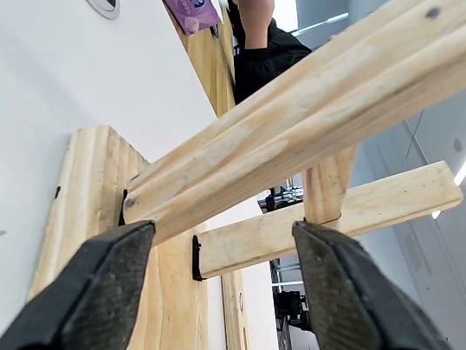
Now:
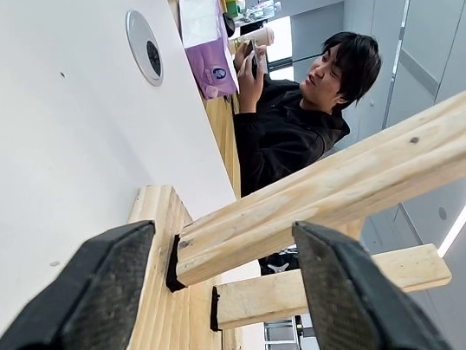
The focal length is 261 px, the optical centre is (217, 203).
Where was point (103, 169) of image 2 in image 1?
[46, 122]
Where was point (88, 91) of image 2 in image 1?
[12, 29]
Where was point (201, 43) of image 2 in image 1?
out of view
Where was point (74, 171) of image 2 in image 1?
[5, 126]
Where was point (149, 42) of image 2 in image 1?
out of view
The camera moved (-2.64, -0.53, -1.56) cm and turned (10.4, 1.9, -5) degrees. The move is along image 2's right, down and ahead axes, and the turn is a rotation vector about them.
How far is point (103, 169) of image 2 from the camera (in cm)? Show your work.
Same point in image 1: (46, 122)
Lens distortion: small
Corrected for the turn = (46, 122) rotated by (-10.4, -1.9, 5) degrees = (47, 156)
Disparity in x = 47 - 103 = -56 px
Pixels from centre = 47 - 217 = -170 px
Depth = (focal length · move right - pixels from centre · move ahead) / disparity = (261 · (-2.64) - (-170) · (-1.56)) / (-56) = (-689.04 - 265.2) / (-56) = -954.24 / (-56) = 17.0 cm
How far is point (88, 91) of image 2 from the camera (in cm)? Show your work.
Same point in image 1: (12, 29)
Lens distortion: small
Corrected for the turn = (12, 29) rotated by (-10.4, -1.9, 5) degrees = (32, 72)
Disparity in x = 32 - 88 = -56 px
Pixels from centre = 32 - 217 = -185 px
Depth = (focal length · move right - pixels from centre · move ahead) / disparity = (261 · (-2.64) - (-185) · (-1.56)) / (-56) = (-689.04 - 288.6) / (-56) = -977.64 / (-56) = 17.5 cm
